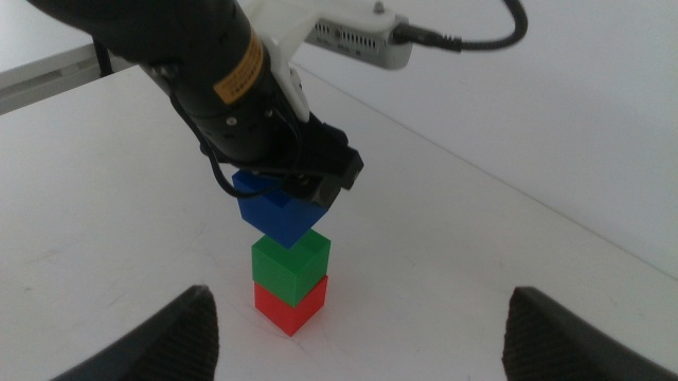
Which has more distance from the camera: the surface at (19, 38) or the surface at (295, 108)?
The surface at (19, 38), by depth.

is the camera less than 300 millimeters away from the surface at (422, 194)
no

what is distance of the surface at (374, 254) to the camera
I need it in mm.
I'd say 556 millimeters.

